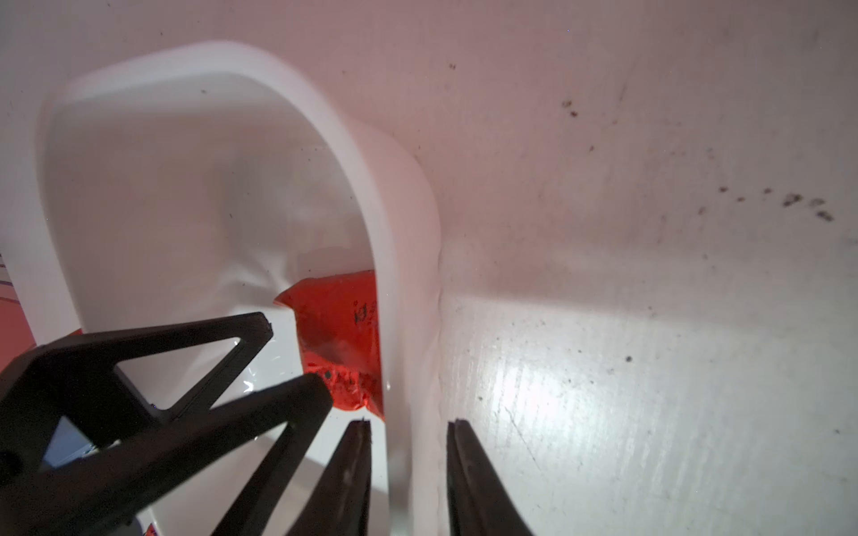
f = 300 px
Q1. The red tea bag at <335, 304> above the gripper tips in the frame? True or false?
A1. true

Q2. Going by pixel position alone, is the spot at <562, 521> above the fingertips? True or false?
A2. false

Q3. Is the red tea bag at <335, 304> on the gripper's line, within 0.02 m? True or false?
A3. false

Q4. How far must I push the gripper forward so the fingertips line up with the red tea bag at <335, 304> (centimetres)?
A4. 4.6

